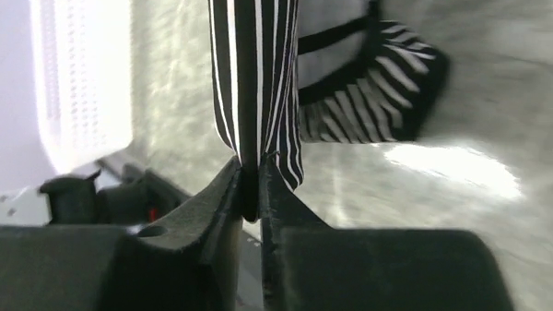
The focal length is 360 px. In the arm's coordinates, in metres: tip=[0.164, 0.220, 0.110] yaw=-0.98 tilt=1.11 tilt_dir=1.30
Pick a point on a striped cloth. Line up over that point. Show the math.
Striped cloth: pixel (253, 40)
Where the gripper would land: (399, 139)
Gap right in the picture ≈ 0.011 m (measured in the arm's xy plane; from this camera angle, the point appears left of the landing spot)
Gap up in the picture ≈ 0.049 m
Picture right, in the arm's axes = (cos(yaw), sin(yaw)) = (cos(-0.98), sin(-0.98)) = (0.557, -0.830)
Picture up, in the arm's axes = (-sin(yaw), cos(yaw)) = (0.830, 0.557)
Move = gap right × picture right + gap up × picture up = 0.011 × (0.557, -0.830) + 0.049 × (0.830, 0.557) = (0.047, 0.018) m
Goal = tip + move = (0.164, 0.220) + (0.047, 0.018) = (0.211, 0.238) m
Distance to move = √(0.047² + 0.018²) = 0.050 m
Lined up before moving (within 0.02 m)? 0.050 ≥ 0.02, so no
